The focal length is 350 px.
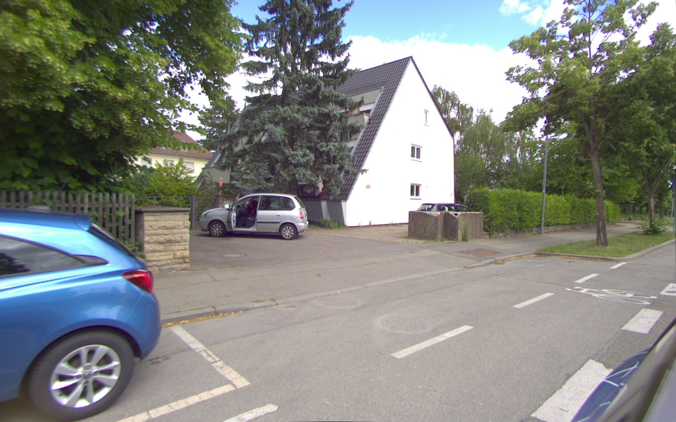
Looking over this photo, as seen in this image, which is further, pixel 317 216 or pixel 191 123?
pixel 317 216

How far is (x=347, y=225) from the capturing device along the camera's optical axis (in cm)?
1959

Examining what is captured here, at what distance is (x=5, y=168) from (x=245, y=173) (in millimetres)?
10482

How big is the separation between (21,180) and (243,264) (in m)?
4.03

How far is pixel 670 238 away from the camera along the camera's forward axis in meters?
17.2

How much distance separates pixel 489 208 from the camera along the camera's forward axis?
14.8m

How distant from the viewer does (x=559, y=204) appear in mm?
20163

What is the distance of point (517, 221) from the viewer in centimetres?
1633

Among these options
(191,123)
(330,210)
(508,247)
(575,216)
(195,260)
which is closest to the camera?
(195,260)

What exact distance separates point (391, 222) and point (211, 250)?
50.1 feet

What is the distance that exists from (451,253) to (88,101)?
961 cm

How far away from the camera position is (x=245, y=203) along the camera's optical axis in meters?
14.1

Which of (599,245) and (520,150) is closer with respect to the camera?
(599,245)

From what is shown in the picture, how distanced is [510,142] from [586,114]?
65.9ft

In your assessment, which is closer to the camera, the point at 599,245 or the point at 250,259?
the point at 250,259

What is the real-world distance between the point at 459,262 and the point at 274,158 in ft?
30.4

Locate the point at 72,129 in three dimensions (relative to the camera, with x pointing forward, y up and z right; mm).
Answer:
(6220, 1329, -4649)

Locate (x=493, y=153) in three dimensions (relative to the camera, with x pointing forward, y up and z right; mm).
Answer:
(34772, 5101, 15920)

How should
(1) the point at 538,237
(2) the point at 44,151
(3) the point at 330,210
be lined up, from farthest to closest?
1. (3) the point at 330,210
2. (1) the point at 538,237
3. (2) the point at 44,151

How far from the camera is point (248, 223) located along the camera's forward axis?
12796 mm

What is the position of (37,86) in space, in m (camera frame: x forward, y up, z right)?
(4.47, 1.48, -3.78)

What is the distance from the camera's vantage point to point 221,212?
12.6 metres

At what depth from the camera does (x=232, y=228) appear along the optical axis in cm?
1252
